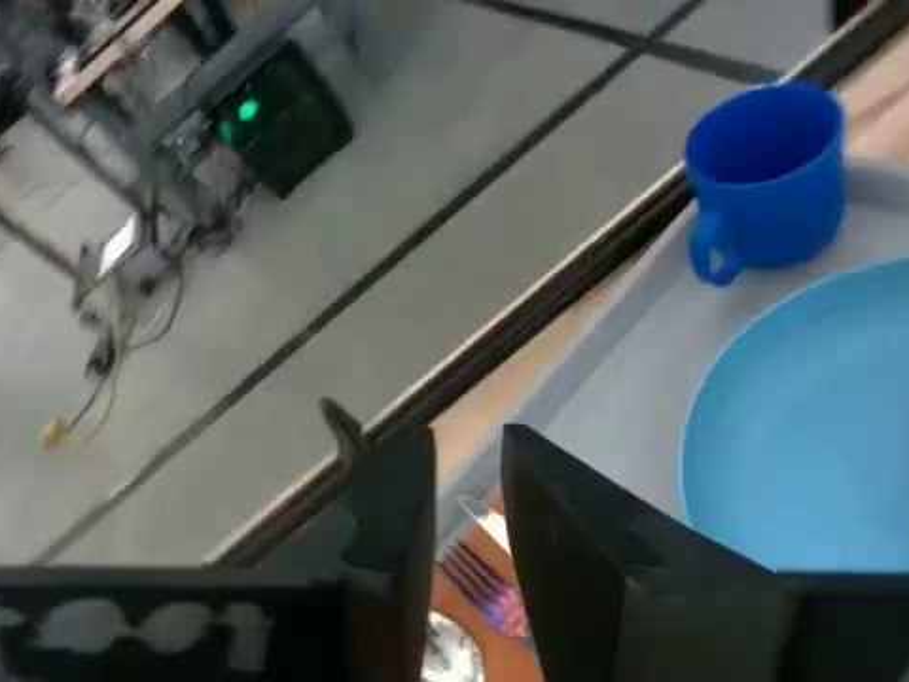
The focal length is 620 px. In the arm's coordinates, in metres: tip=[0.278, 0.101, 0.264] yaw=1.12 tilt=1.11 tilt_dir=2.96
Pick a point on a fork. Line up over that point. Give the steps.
Fork: at (491, 593)
Spot straight below the gripper: below the picture
Gap right in the picture ≈ -0.110 m
Gap up in the picture ≈ 0.075 m
Picture right, in the arm's axes = (cos(yaw), sin(yaw)) = (cos(1.12), sin(1.12)) = (0.436, 0.900)
Picture up, in the arm's axes = (-sin(yaw), cos(yaw)) = (-0.900, 0.436)
Move = gap right × picture right + gap up × picture up = -0.110 × (0.436, 0.900) + 0.075 × (-0.900, 0.436) = (-0.115, -0.066) m
Goal = tip + move = (0.278, 0.101) + (-0.115, -0.066) = (0.163, 0.035) m
Distance to move = √((-0.115)² + (-0.066)²) = 0.133 m
Lined up already (within 0.02 m)? 0.133 ≥ 0.02, so no
